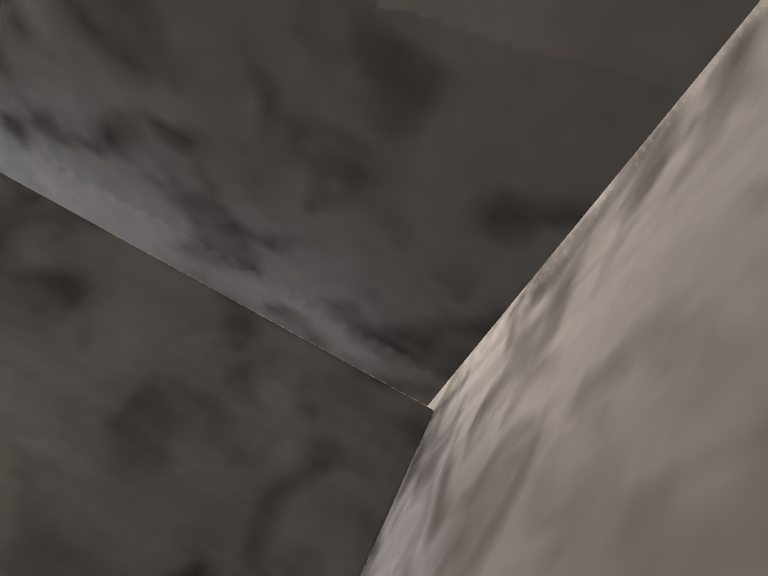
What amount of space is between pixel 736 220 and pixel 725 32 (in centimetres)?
5.5

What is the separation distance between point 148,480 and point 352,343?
75mm

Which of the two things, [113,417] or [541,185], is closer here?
[541,185]

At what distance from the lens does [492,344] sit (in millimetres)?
169

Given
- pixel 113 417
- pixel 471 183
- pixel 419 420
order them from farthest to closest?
1. pixel 419 420
2. pixel 113 417
3. pixel 471 183

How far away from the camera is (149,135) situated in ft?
0.62

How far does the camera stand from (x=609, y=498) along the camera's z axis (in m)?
0.06

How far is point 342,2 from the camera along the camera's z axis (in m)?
0.13

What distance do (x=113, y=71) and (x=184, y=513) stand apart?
110mm

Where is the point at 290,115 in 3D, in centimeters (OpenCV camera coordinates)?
(-2.1, -3.9, 16.1)

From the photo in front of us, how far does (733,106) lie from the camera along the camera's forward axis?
88 mm

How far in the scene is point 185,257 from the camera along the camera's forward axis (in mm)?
228

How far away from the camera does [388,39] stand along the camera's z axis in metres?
0.14

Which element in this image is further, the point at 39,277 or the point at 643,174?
the point at 39,277

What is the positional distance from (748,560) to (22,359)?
0.18m

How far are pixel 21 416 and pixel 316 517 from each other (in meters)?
0.08

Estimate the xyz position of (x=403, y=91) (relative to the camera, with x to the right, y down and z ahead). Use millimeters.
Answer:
(4, -39, 143)

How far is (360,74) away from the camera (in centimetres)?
14.4

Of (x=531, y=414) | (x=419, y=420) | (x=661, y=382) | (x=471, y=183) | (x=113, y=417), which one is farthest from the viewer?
(x=419, y=420)

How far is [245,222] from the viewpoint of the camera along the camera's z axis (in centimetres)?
19.9

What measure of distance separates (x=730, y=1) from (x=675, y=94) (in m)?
0.02

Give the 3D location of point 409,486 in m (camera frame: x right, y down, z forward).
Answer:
(0.006, 0.049, 0.177)

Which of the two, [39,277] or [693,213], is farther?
[39,277]
